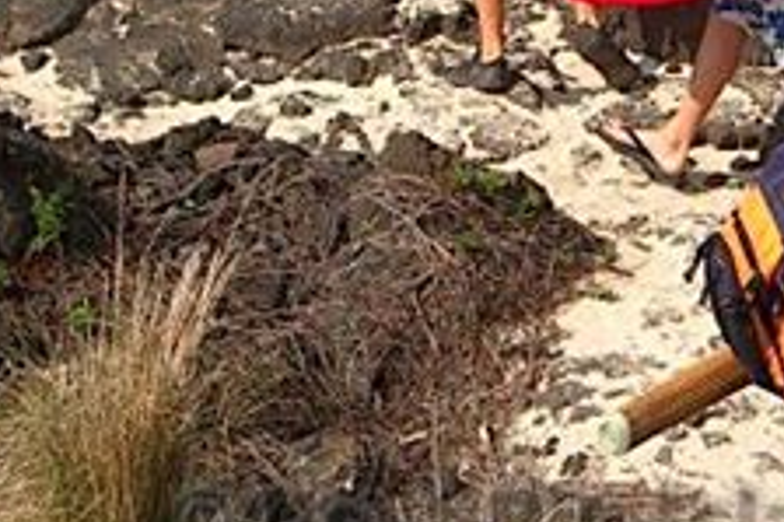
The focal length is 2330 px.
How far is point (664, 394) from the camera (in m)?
3.459
